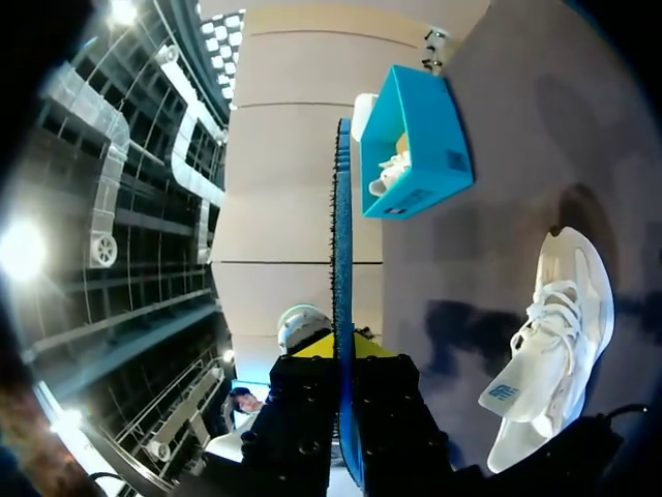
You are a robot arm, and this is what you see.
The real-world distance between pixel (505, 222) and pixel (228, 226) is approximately 1.79 m.
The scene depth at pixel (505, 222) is 0.28 m.
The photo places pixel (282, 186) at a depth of 1.74 m.
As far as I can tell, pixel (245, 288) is 1.61 m from the camera.
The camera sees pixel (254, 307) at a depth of 1.69 m.
